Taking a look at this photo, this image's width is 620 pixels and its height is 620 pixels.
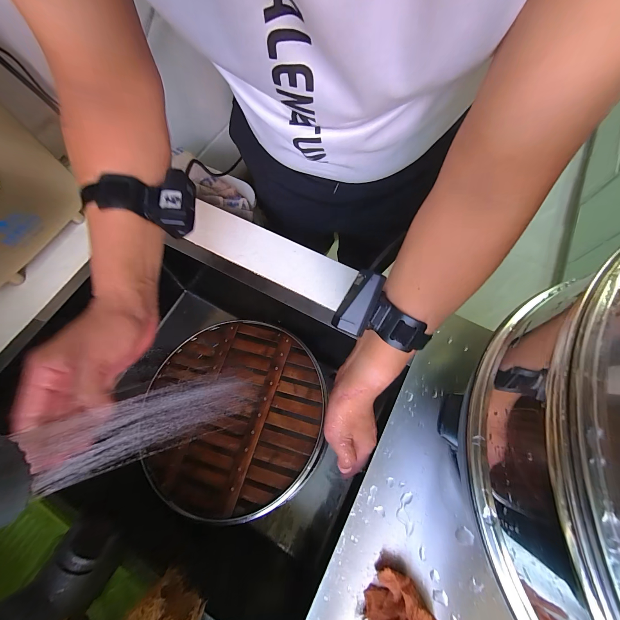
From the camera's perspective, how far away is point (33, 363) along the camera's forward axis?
0.771 feet

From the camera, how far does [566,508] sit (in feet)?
0.403

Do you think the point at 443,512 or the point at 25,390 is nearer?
the point at 25,390

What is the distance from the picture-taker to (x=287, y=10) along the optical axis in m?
0.176

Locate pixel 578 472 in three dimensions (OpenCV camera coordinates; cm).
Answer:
(11.2, 6.8, 11.5)

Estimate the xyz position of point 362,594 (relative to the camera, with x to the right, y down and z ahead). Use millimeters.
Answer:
(56, 306, 298)

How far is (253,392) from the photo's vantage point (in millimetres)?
472

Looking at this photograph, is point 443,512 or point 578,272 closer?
point 443,512

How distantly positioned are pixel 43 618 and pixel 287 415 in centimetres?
30.3

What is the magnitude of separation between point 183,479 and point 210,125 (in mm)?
945

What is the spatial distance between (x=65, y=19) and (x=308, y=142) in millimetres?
199

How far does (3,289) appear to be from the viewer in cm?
42.6

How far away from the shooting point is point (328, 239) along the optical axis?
0.780 metres

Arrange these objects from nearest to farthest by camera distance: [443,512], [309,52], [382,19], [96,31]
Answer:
1. [382,19]
2. [309,52]
3. [96,31]
4. [443,512]

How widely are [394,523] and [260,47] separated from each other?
0.468 metres

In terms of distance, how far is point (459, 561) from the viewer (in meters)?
0.305

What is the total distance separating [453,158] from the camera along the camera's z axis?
0.235 meters

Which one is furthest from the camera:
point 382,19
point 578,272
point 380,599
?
point 578,272

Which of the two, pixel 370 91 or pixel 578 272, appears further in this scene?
pixel 578 272

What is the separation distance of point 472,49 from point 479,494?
27.9 cm

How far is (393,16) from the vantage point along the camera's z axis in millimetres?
156

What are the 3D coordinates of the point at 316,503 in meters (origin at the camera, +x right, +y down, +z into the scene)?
(0.010, 0.352, 0.502)

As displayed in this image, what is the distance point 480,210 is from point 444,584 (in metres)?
0.381
